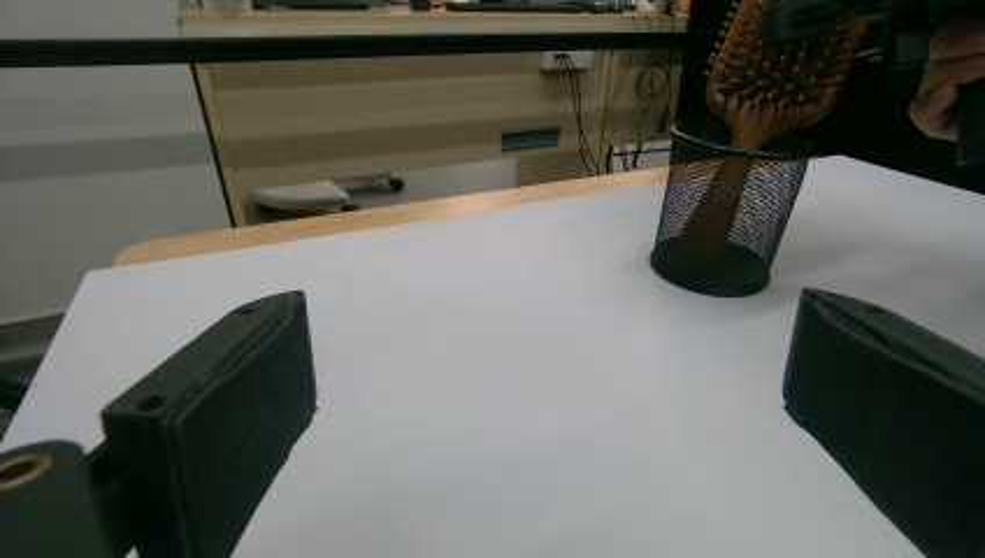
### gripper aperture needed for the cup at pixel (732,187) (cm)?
7.6

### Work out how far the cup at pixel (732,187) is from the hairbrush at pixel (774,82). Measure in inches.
3.3

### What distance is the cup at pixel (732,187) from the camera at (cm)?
30.2

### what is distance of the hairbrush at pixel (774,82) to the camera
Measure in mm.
324

